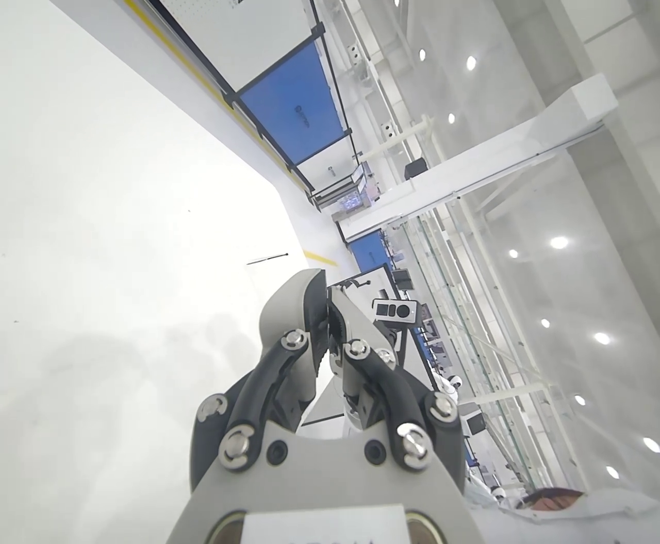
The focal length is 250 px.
The depth at pixel (170, 435) is 0.20 m.
The range from the camera to pixel (530, 170) is 2.78 m.
Pixel (574, 151) has a depth from the camera of 2.22 m.
